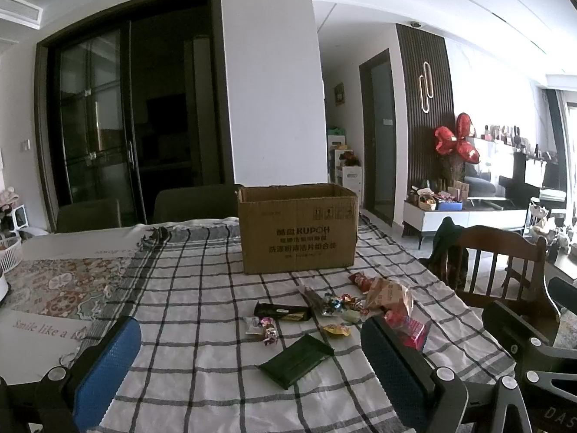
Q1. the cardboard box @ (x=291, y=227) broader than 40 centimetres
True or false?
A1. False.

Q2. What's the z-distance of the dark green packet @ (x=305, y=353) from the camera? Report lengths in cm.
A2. 31.1 centimetres.

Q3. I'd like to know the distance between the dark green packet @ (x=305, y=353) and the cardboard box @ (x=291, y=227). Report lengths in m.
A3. 0.246 metres.

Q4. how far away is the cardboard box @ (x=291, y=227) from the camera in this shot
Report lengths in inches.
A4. 19.4 inches.

